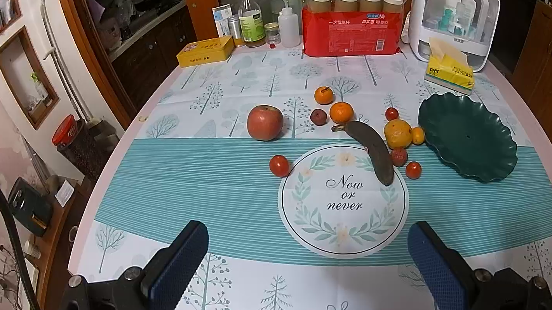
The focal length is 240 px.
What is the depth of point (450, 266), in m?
0.07
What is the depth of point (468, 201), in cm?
32.9
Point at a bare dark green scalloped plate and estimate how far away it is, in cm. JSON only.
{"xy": [467, 136], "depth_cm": 41.4}
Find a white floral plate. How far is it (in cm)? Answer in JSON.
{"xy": [336, 208], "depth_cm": 34.7}
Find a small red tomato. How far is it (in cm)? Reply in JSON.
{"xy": [279, 166], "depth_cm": 37.7}
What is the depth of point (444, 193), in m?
0.35
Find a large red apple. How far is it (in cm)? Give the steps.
Location: (264, 122)
Endpoints: (247, 119), (282, 126)
Apparent size = √((282 - 247)² + (126 - 119)²) = 36 px
Real size ≈ 6.4 cm
Distance = focal length · real size / apparent size = 240 · 6.4 / 36 = 42.7 cm
